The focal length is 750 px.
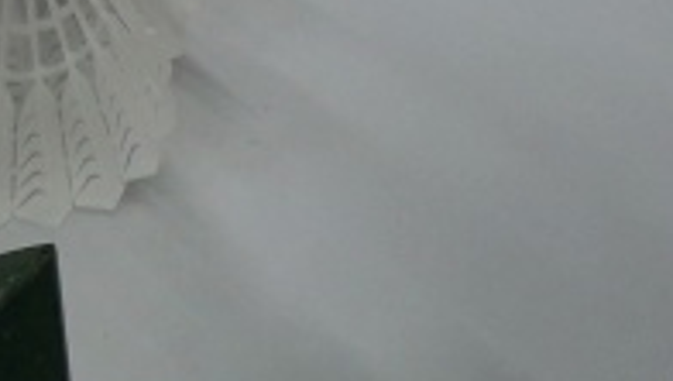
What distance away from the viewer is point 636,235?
0.146 meters

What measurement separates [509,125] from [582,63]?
26 mm

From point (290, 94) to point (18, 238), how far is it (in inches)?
2.51

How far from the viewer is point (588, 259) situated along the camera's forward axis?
0.469ft

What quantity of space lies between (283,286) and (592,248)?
6.0 cm

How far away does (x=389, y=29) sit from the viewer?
176 mm

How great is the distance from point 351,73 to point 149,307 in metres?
0.069

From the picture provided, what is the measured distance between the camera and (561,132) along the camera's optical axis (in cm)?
16.0

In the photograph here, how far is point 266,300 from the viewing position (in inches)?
5.38

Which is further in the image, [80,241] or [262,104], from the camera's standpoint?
[262,104]

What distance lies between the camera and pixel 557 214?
0.149 m

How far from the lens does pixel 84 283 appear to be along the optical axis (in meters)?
0.138

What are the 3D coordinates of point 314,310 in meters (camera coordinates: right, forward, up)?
(-0.004, 0.136, -0.022)

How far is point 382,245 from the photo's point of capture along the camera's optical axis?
0.144m

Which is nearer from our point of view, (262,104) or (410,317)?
(410,317)

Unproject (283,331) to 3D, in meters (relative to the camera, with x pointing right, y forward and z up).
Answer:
(-0.010, 0.133, -0.025)

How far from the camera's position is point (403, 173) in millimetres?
153

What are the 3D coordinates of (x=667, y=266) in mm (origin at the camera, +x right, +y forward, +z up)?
(63, 143, -14)

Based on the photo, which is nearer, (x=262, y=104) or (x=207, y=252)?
(x=207, y=252)

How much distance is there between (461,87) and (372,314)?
0.193 feet

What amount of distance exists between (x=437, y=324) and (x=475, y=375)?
0.011m
